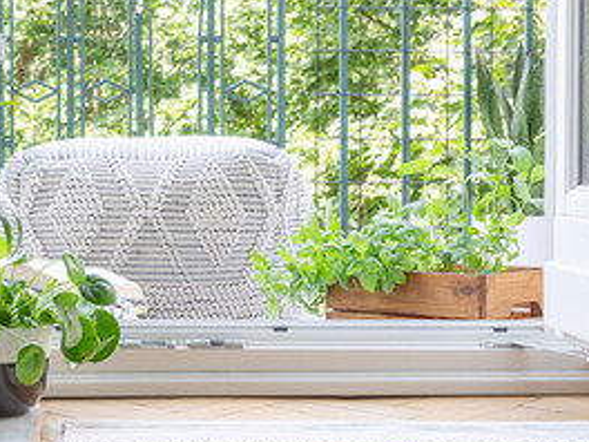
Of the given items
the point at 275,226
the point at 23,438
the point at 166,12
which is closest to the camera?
the point at 23,438

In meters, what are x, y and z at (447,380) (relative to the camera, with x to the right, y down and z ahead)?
(0.28, 0.30, 2.74)

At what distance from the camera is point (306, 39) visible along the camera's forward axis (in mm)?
6413

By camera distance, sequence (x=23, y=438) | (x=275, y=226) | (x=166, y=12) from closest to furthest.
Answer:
(x=23, y=438) < (x=275, y=226) < (x=166, y=12)

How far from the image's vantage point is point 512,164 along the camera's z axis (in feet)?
14.0

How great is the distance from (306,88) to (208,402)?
395 cm

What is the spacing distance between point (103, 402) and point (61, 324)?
43 cm

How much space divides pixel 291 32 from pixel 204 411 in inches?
162

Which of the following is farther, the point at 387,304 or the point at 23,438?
the point at 387,304

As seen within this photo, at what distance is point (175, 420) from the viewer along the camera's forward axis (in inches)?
93.3

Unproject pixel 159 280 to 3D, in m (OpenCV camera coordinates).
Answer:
(-0.32, 0.14, 3.46)

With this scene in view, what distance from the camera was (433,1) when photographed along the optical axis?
613 centimetres

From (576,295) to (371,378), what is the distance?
40 centimetres

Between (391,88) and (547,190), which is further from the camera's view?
(391,88)

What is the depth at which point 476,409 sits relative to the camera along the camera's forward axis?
8.47 feet

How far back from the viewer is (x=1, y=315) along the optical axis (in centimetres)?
217

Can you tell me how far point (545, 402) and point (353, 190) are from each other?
352cm

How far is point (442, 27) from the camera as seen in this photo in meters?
6.06

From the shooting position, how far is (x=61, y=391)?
8.51ft

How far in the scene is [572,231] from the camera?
2630mm

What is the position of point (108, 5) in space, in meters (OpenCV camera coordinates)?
(-0.78, -0.91, 6.03)

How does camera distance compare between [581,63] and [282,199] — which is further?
[282,199]

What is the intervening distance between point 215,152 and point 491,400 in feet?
3.52
